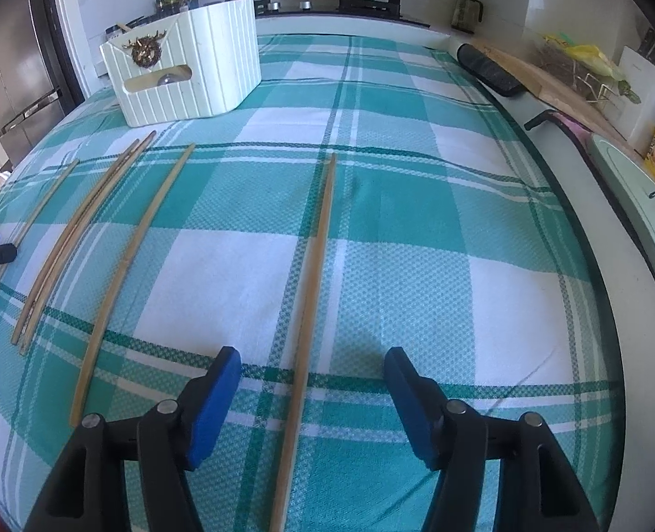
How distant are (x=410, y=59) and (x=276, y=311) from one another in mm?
533

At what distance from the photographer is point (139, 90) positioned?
0.696ft

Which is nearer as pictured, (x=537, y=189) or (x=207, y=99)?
(x=537, y=189)

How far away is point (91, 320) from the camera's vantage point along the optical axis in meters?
0.12

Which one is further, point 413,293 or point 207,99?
point 207,99

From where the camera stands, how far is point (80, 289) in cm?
13.2

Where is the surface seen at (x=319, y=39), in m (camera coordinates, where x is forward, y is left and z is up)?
(0.468, 0.008, 0.499)

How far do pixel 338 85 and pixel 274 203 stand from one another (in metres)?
0.22

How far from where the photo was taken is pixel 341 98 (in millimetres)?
269

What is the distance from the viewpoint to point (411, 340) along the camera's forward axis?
12.8 centimetres

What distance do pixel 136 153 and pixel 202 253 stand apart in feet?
0.53

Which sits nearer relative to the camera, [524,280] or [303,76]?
[524,280]

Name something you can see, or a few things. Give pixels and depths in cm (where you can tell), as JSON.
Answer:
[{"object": "cluttered counter", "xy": [590, 69]}, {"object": "single chopstick", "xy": [122, 268], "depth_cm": 14.1}, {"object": "steel fridge", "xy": [10, 52]}, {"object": "box", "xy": [188, 69], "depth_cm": 19.9}]

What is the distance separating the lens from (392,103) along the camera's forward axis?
26.9cm

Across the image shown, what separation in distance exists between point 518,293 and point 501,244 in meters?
0.04

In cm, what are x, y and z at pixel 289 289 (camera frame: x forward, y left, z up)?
(14.1, 1.9, -1.2)

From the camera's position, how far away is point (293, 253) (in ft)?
0.50

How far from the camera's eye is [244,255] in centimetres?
15.2
